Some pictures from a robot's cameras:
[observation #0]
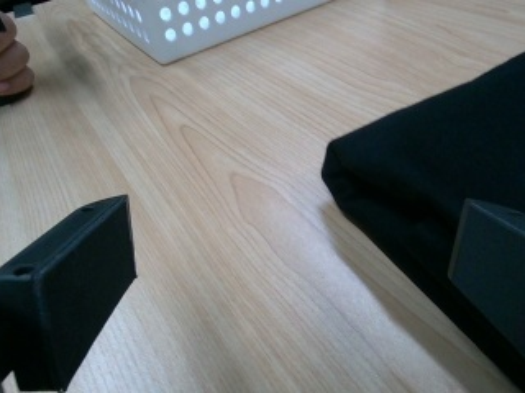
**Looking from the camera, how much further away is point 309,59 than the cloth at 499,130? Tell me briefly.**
126 millimetres more distance.

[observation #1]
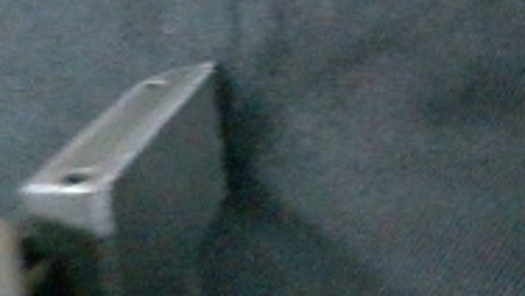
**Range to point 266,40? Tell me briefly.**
Looks like 87 millimetres.

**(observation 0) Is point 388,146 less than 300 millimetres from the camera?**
Yes

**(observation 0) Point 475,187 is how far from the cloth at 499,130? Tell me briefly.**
Just about 40 millimetres.

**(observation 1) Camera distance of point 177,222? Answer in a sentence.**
It's 79 millimetres away.

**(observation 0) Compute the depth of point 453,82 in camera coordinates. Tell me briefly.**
Approximately 232 millimetres.

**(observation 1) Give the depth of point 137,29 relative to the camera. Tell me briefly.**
95 millimetres or so.

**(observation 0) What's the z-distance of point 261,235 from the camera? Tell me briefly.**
Around 159 millimetres.

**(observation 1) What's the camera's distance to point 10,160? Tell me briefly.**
Looks like 97 millimetres.

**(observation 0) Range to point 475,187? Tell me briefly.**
Estimated at 122 millimetres.

